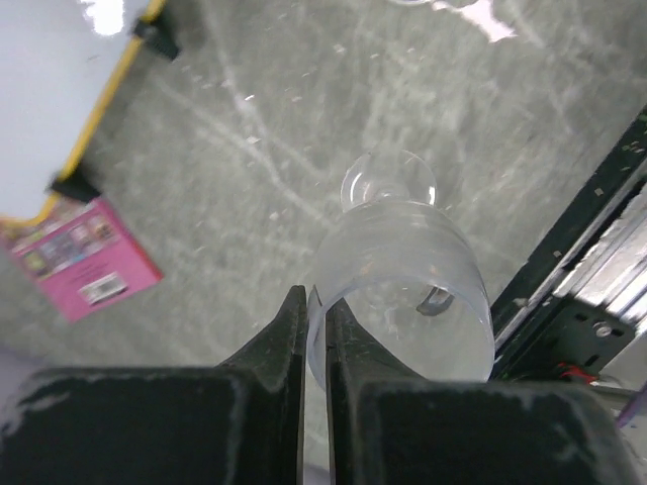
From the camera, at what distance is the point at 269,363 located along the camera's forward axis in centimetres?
7.9

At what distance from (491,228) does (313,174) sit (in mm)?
152

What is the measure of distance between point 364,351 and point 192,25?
288 mm

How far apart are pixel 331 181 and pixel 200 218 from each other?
12.6cm

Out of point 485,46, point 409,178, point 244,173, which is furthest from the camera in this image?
point 244,173

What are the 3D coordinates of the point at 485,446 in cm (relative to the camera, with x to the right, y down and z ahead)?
(1.2, 1.5, 3.0)

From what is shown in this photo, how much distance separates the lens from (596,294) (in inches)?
13.16

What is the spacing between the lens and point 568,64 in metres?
0.26

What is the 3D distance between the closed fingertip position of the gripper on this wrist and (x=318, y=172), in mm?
189

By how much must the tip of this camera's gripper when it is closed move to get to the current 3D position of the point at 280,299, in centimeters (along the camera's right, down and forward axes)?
(-4.2, 3.4, 23.8)

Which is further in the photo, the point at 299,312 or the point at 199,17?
the point at 199,17

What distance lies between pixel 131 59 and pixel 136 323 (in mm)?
271

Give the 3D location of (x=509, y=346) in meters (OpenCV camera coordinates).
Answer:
(0.178, 0.096, 0.375)

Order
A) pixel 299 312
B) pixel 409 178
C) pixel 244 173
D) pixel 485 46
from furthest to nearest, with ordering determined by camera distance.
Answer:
pixel 244 173 > pixel 409 178 > pixel 485 46 > pixel 299 312

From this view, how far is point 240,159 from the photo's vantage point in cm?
32.6

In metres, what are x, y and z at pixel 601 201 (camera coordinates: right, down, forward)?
(0.222, -0.035, 0.312)

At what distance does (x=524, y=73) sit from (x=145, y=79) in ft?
0.92

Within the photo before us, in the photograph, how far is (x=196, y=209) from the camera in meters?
0.35

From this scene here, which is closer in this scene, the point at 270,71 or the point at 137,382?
the point at 137,382

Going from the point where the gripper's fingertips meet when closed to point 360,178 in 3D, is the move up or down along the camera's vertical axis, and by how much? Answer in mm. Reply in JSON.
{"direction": "up", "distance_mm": 72}

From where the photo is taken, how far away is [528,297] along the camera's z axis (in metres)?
0.35

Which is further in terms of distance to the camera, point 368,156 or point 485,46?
point 368,156

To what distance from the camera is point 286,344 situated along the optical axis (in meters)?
0.09

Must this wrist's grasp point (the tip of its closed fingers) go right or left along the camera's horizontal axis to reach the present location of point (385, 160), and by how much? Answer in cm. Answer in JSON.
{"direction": "right", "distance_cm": 4.8}

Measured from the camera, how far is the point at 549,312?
1.131 feet

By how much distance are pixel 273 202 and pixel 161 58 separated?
0.457 ft

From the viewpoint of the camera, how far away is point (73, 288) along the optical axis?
1.357 ft
